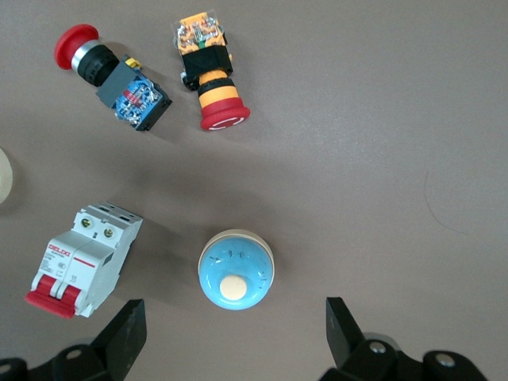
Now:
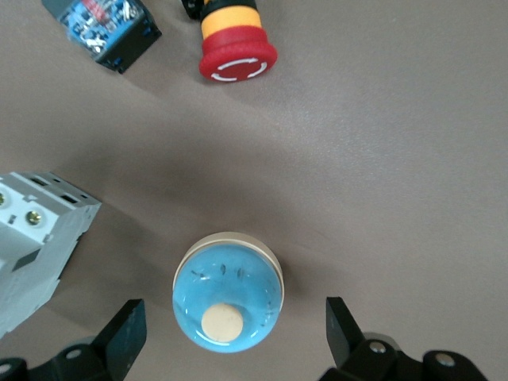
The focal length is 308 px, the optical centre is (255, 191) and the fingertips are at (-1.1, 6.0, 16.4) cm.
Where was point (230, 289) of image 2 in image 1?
[236, 266]
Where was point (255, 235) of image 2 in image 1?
[251, 229]
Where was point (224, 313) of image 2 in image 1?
[233, 280]
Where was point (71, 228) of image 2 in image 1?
[127, 238]
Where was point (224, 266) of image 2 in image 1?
[230, 251]
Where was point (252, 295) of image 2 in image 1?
[251, 268]
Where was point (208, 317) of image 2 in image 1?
[223, 285]
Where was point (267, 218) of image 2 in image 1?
[257, 217]
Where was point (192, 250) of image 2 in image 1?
[208, 244]
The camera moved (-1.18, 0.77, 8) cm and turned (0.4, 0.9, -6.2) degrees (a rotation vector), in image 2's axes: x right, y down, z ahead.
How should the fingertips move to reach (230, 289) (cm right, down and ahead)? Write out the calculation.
In image 1: (236, 266)
Lens distortion: small
Without the rotation = (236, 266) rotated by (-0.4, -0.9, 6.2) degrees = (223, 266)
Disparity in y = 266 - 289 = -23 px
Pixels from centre = 266 - 191 = 75 px
Depth = (focal length · move down - pixels from centre · move ahead) / disparity = (308 · 0.77 - 75 · 8) / (-23) = (237.16 - 600) / (-23) = -362.84 / (-23) = 15.8 cm
Right of the camera = (x - centre x) · depth / focal length = (230 - 255) · 15.8 / 308 = -1.3 cm
Down from the camera = (y - centre y) · depth / focal length = (289 - 191) · 15.8 / 308 = 5.0 cm
Offset = (right, down, depth) - fingertips = (-1.3, 5.0, 15.8) - (-1.1, 6.0, 16.4) = (-0.2, -1.0, -0.6) cm
Between the fingers? yes
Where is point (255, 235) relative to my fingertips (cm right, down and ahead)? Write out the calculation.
In image 1: (251, 229)
Lens distortion: small, but there's too little parallax to triangulate reliably
Depth ≈ 18.2 cm
Right of the camera = (x - centre x) · depth / focal length = (255 - 255) · 18.2 / 308 = 0.0 cm
Down from the camera = (y - centre y) · depth / focal length = (235 - 191) · 18.2 / 308 = 2.6 cm
Offset = (right, down, depth) - fingertips = (0.0, 2.6, 18.2) - (-1.1, 6.0, 16.4) = (1.1, -3.4, 1.8) cm
Between the fingers? no
